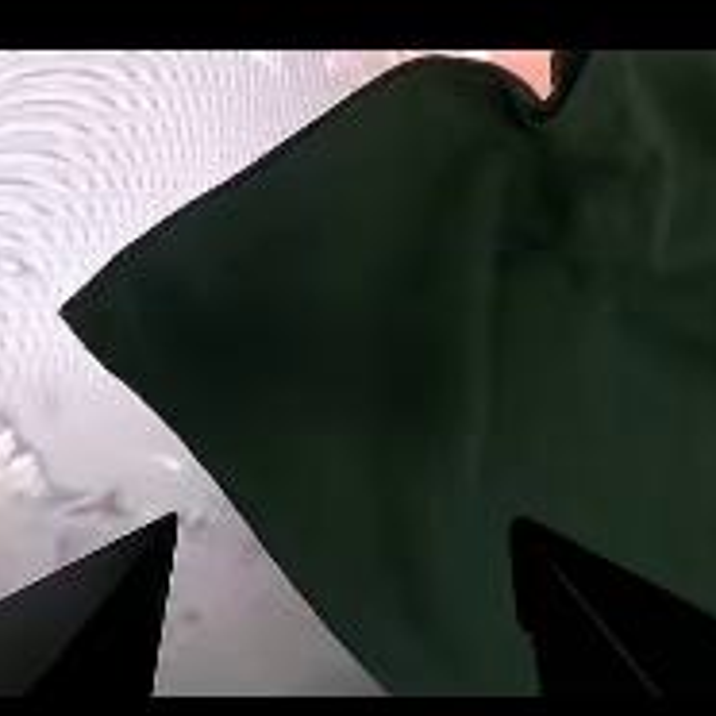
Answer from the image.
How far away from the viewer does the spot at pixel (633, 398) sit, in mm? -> Depth: 344 millimeters.
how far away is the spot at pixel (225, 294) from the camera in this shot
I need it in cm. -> About 27.4 centimeters from the camera.
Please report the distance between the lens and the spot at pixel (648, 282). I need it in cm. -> I'd say 33.3 centimeters.
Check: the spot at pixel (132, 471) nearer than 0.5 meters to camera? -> Yes
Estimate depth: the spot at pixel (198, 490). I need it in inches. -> The spot at pixel (198, 490) sits about 11.4 inches away.
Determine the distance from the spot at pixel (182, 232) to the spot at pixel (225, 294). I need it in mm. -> My estimate is 22 millimeters.
